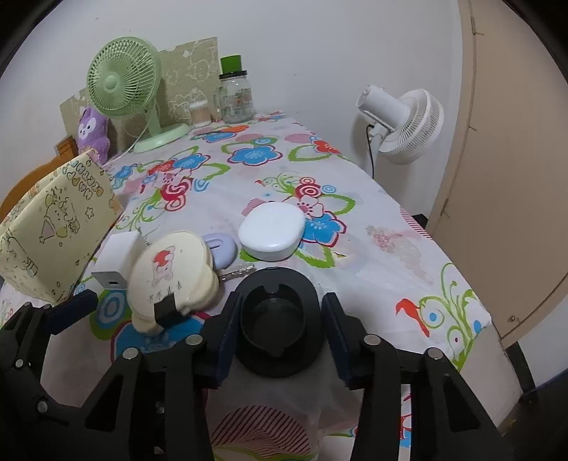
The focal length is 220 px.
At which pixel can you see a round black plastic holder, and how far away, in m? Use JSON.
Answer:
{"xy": [280, 319], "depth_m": 0.117}

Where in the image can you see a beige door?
(515, 142)

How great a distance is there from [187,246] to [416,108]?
0.686 meters

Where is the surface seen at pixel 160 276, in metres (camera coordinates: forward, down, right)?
(0.129, 0.022, -0.082)

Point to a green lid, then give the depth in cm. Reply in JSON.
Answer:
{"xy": [231, 64], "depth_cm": 38.4}

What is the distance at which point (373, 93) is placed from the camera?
475 mm

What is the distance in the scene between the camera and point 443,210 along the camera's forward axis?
973mm

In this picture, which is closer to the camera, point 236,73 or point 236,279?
point 236,279

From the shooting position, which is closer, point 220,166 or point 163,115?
point 220,166

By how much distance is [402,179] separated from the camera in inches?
36.21

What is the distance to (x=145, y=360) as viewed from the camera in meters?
0.062

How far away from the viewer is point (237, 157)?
303mm

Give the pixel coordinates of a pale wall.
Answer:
[302,43]

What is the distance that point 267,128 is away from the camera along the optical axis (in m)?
0.421

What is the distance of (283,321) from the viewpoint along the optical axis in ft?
0.379

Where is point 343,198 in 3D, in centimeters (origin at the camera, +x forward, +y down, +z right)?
(20.7, -4.4, 6.0)

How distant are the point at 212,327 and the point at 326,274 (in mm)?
85

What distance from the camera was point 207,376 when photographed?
6.2 centimetres

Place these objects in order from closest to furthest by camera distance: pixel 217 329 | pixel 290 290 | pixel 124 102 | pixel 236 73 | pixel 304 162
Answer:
1. pixel 217 329
2. pixel 290 290
3. pixel 304 162
4. pixel 124 102
5. pixel 236 73

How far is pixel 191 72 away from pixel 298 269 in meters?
0.670

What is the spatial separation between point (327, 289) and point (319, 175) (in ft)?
0.510
